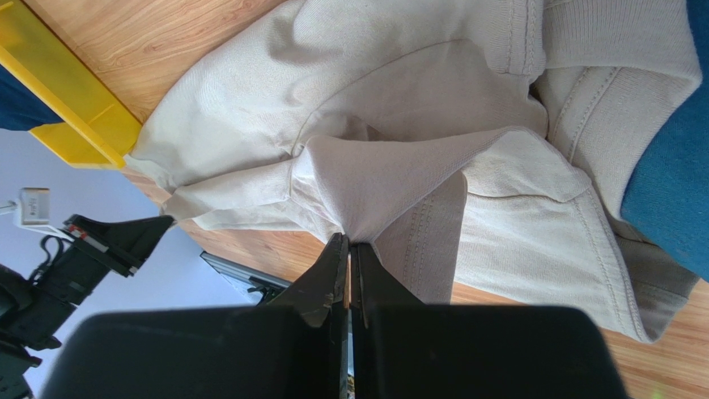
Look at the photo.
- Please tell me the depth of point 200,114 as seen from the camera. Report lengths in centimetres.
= 34.5
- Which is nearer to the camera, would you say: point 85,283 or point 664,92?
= point 664,92
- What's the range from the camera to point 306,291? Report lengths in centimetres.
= 8.7
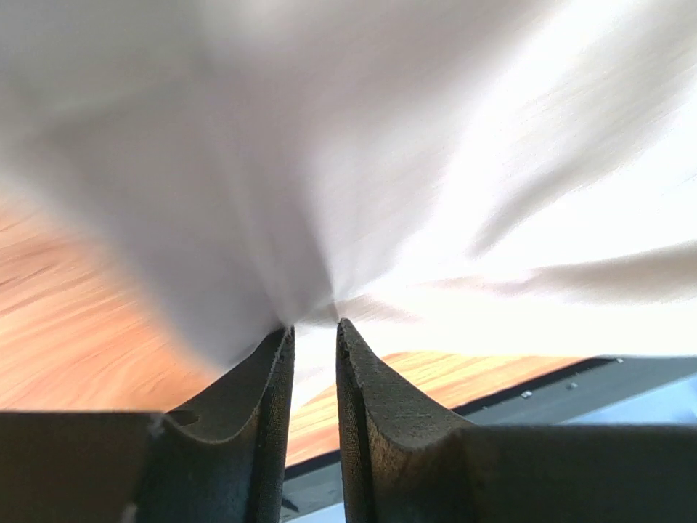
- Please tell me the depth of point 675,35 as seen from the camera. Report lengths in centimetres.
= 12.5
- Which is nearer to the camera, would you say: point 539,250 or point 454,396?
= point 539,250
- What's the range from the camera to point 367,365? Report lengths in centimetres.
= 10.2
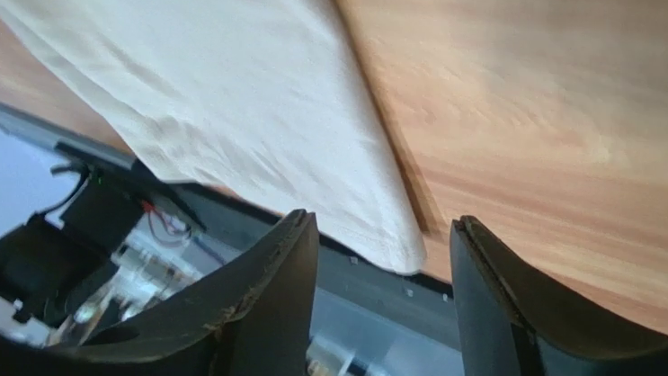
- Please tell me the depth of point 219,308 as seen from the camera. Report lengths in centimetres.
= 8.8
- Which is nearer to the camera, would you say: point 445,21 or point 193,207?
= point 445,21
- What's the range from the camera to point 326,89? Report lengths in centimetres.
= 20.3
